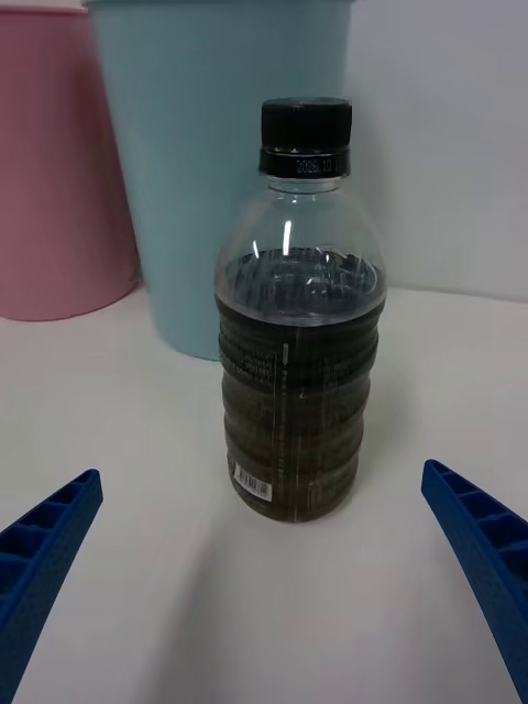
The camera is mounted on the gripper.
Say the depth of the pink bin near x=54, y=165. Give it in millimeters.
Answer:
The depth is 325 mm.
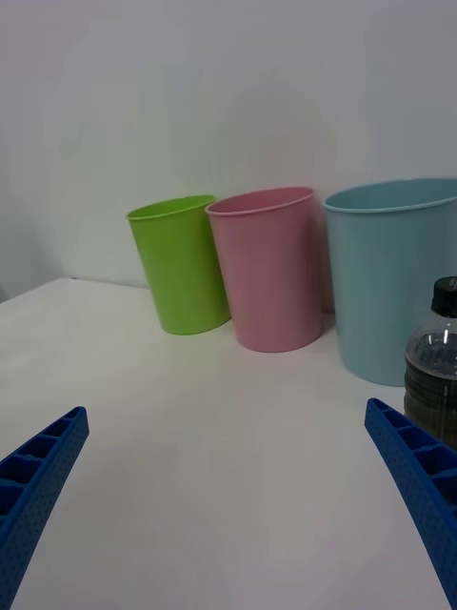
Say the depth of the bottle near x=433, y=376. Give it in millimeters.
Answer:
The depth is 292 mm.
